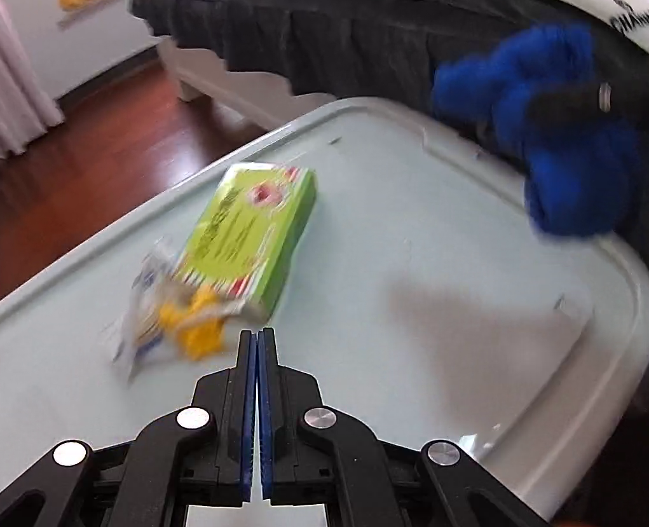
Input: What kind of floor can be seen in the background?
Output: Shiny reddish-brown floor, like polished wood
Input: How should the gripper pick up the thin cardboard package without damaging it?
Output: Grip its sides gently to avoid crushing
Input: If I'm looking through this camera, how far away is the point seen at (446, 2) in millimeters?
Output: 320
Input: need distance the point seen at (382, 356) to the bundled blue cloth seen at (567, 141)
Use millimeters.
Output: 179
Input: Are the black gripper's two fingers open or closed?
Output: Closed together
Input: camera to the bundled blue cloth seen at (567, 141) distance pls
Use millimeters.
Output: 131
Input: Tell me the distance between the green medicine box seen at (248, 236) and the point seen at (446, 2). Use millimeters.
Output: 307
